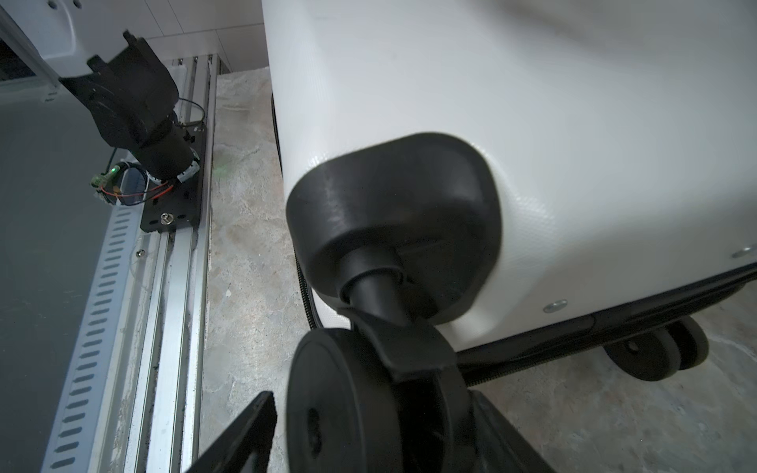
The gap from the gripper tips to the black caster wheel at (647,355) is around 11.4 inches.
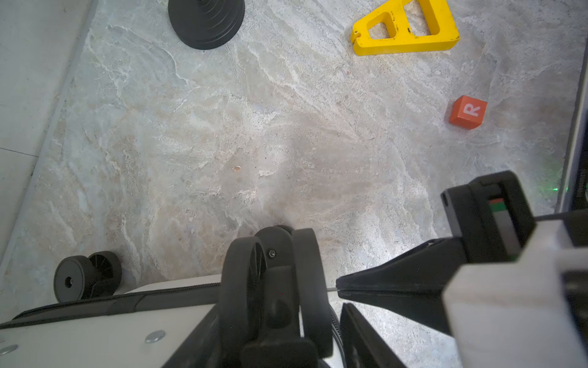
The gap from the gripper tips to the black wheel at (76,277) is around 11.9 inches.
